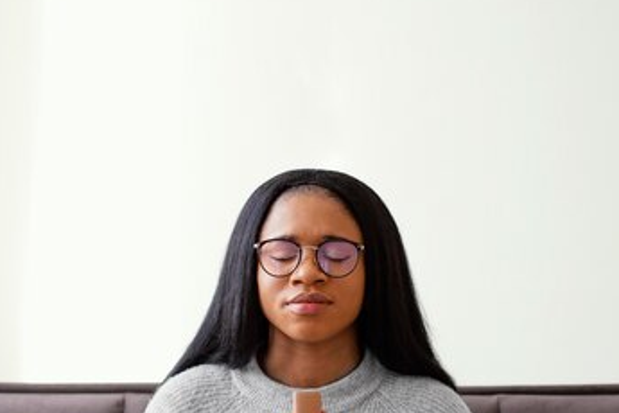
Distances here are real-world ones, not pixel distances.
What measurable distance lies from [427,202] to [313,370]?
1.00 m

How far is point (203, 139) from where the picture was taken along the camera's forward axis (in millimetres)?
2724

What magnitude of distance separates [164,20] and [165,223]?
1.44 feet

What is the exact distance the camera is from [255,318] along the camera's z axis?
172 centimetres

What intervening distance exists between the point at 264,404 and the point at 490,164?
1124mm

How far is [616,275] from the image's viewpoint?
2591 mm

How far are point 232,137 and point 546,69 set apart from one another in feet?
2.19

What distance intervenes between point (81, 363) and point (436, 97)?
3.10ft

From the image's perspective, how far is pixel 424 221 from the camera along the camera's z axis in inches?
104

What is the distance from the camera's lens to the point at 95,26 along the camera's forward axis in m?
2.79

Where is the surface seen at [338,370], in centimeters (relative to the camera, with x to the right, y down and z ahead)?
(4, 22, 171)

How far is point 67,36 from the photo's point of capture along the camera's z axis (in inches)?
110

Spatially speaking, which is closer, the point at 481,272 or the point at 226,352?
the point at 226,352

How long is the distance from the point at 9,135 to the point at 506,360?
1.18m

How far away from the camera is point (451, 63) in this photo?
2669 millimetres

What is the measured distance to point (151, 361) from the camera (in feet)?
8.88

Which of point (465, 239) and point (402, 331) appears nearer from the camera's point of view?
point (402, 331)

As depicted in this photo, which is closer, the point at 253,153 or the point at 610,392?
the point at 610,392

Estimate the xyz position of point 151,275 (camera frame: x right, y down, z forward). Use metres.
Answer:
(-0.34, 0.15, 2.73)

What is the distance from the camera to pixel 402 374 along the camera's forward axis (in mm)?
1732

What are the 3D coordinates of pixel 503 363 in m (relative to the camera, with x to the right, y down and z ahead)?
(0.40, 0.32, 2.60)
